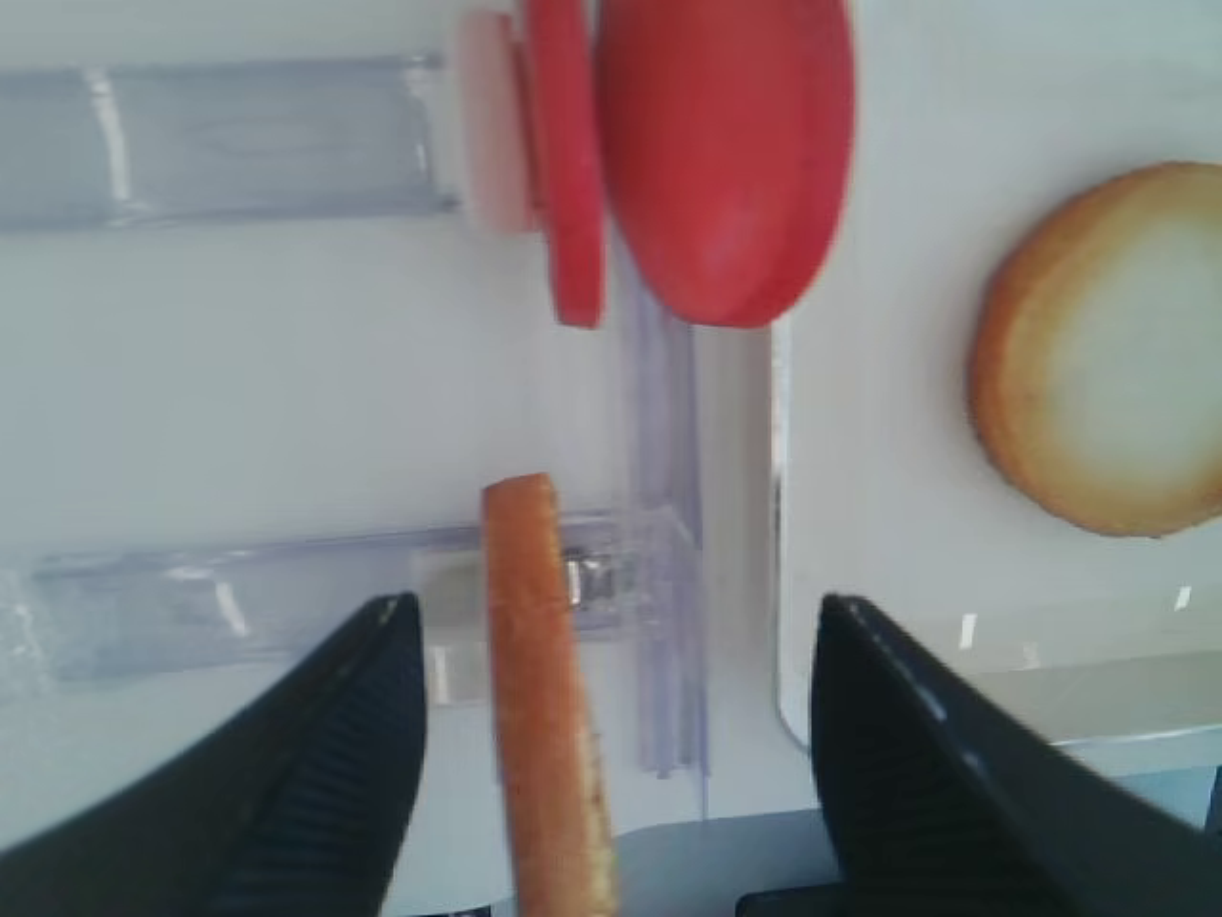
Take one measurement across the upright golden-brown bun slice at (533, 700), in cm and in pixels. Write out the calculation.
True size ≈ 1.5 cm
Edges: (493, 706), (584, 693)
Size in pixels = √((584 − 493)² + (706 − 693)²) = 92 px
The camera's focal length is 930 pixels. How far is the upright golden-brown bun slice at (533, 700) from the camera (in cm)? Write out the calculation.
Depth = focal length × true size ÷ size in pixels = 930 × 1.5 ÷ 92 = 15.2 cm
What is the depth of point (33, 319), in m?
0.217
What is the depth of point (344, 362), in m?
0.229
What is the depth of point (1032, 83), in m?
0.231
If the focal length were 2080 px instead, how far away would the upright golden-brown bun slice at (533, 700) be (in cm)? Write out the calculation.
Depth = focal length × true size ÷ size in pixels = 2080 × 1.5 ÷ 92 = 33.9 cm
